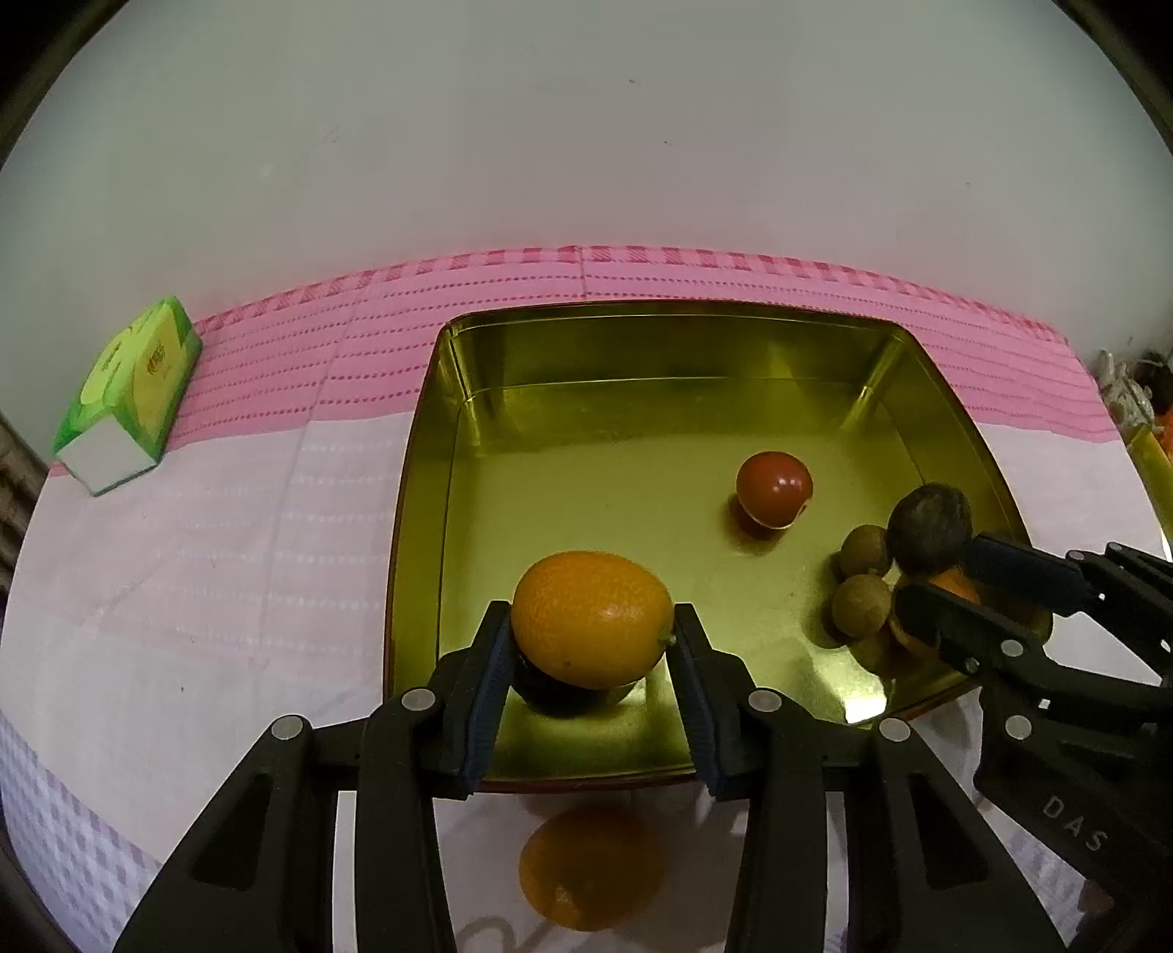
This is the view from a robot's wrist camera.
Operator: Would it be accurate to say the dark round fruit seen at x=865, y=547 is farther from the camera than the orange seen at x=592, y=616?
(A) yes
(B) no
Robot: A
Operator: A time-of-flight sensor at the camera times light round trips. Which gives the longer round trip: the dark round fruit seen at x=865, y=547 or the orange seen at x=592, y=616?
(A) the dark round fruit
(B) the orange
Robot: A
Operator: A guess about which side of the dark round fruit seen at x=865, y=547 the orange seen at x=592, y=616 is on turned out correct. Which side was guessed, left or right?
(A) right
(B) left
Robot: B
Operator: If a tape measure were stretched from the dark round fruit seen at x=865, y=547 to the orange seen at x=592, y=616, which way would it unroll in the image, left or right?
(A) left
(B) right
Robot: A
